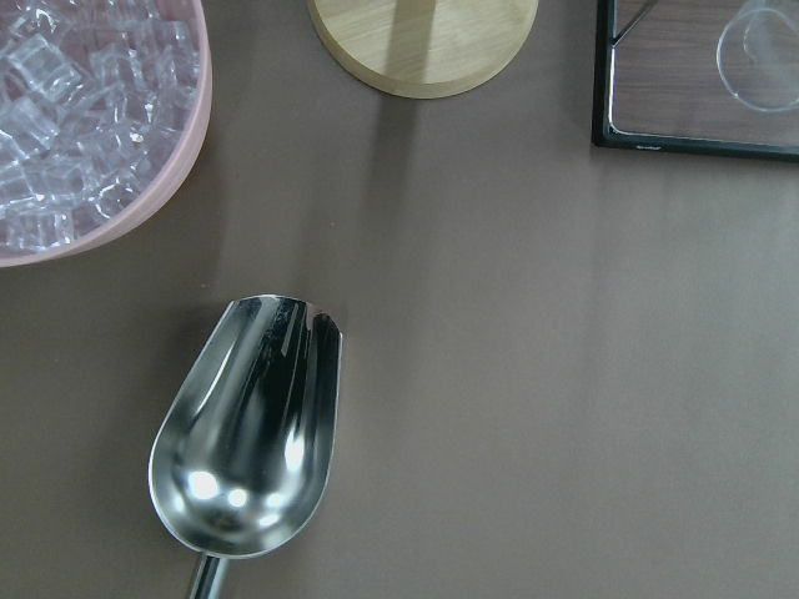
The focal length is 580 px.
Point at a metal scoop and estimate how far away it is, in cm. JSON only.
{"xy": [242, 448], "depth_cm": 33.1}
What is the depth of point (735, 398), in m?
0.371
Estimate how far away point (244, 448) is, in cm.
33.1
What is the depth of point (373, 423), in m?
0.360
